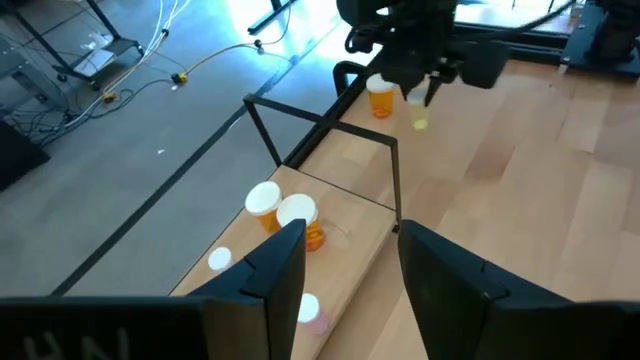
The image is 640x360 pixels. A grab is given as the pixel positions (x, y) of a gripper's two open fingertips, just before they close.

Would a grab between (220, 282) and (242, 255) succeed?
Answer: Yes

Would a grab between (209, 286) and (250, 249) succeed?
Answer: Yes

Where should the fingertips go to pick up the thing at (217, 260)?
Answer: [[220, 289], [239, 248]]

